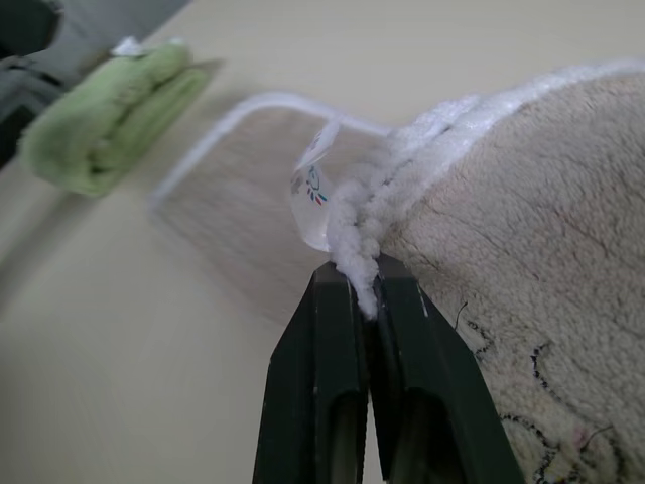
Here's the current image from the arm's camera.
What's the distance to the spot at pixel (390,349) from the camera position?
2.6 inches.
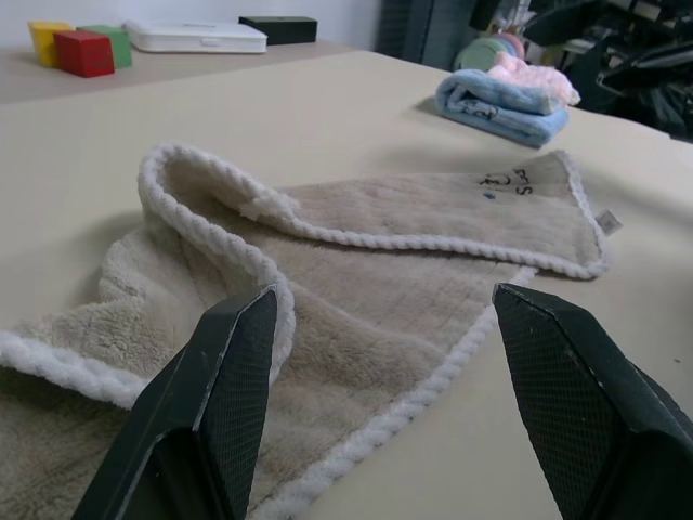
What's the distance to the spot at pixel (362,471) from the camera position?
5.5 inches.
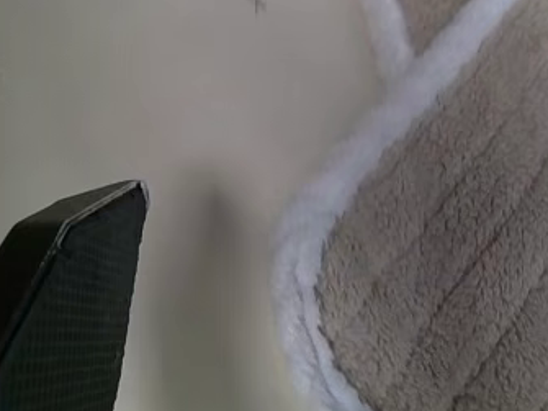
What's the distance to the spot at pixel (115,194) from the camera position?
3.6 inches.
